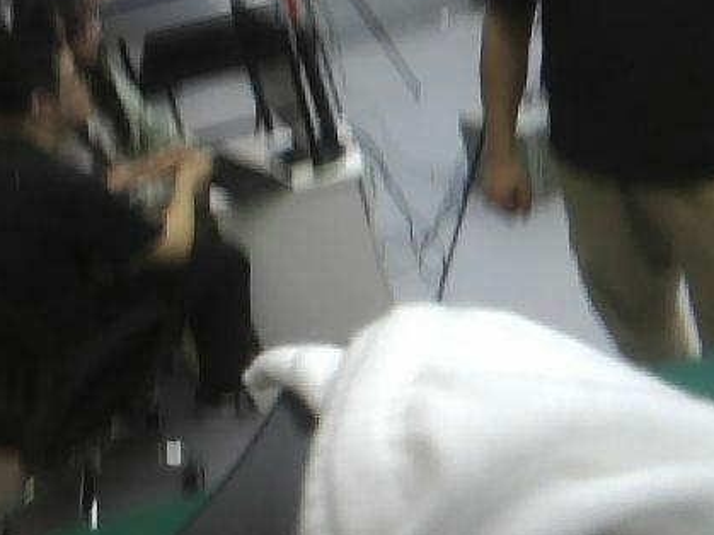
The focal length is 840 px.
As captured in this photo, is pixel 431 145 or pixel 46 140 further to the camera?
pixel 431 145

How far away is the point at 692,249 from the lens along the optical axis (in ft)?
4.262

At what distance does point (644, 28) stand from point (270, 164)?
4.497 ft

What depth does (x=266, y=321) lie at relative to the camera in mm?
2439

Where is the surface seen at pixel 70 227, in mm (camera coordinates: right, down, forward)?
(-542, -76, 1590)

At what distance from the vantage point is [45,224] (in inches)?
61.74

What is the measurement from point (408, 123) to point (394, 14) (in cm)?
157.2

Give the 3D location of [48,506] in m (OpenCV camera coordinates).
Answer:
(-0.772, 0.596, 2.162)

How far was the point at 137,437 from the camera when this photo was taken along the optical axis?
7.709ft

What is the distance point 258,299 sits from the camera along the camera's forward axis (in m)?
2.403

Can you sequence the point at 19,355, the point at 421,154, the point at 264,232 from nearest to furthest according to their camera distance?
the point at 19,355 → the point at 264,232 → the point at 421,154

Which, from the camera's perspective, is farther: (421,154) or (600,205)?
(421,154)

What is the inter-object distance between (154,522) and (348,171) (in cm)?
149.3

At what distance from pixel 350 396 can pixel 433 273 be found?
277.8 cm

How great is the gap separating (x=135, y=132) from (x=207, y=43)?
2.294ft

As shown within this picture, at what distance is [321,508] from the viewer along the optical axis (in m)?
0.081

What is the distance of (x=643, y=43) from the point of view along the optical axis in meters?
1.105

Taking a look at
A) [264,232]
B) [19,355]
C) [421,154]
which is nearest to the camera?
[19,355]

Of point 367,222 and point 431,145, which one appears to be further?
point 431,145

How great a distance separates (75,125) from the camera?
5.840 ft

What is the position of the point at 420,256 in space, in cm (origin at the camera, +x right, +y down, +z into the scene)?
(22.4, -4.0, 299.5)

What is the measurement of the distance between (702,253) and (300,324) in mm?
1382

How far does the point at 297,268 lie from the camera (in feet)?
7.808
